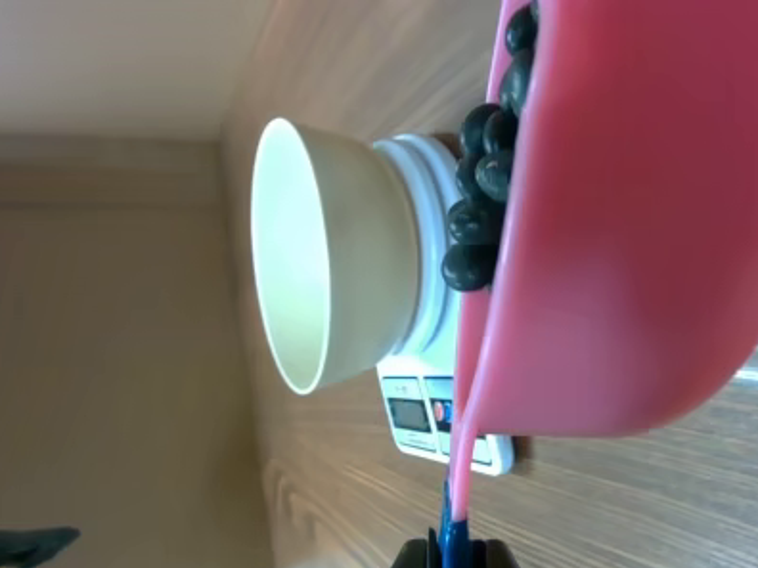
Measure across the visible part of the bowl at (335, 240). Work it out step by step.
Physical size: about 13.8 cm
Edges: (334, 134), (334, 381)
Apparent size = 381 - 134 = 247 px
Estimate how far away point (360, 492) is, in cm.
64.1
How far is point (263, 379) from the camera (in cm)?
99.7
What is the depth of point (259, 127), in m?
0.809
